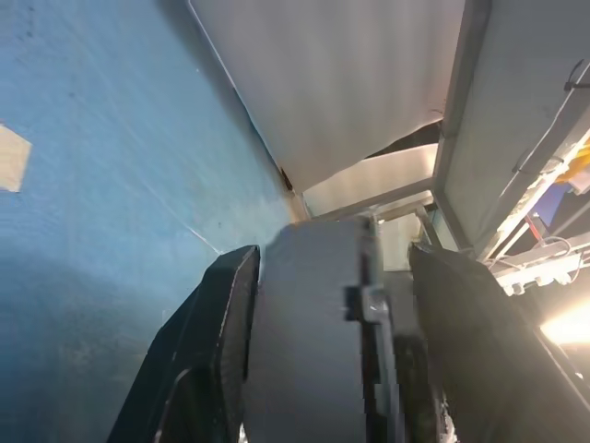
Prompt: Depth estimate for the spot at (91, 187), please.
Response: 0.16 m

Prompt: Measure how far the spot at (91, 187) and the spot at (453, 186) are from each other.
Response: 0.95 m

Prompt: camera to the spot at (445, 169) distance pls
Response: 0.97 m

Prompt: From this vantage point, how far off is the spot at (448, 411)?
Response: 0.07 m

Prompt: Compute the depth of the spot at (282, 22) in camera coordinates.
Response: 0.53 m

Prompt: Please report how much more distance separates the camera from the spot at (203, 79) than from the spot at (141, 297).
Response: 0.26 m

Prompt: What distance is the spot at (453, 186) from the camera at?
Response: 0.95 m

Prompt: The spot at (141, 297) is how far from the spot at (448, 411)?
Response: 0.13 m

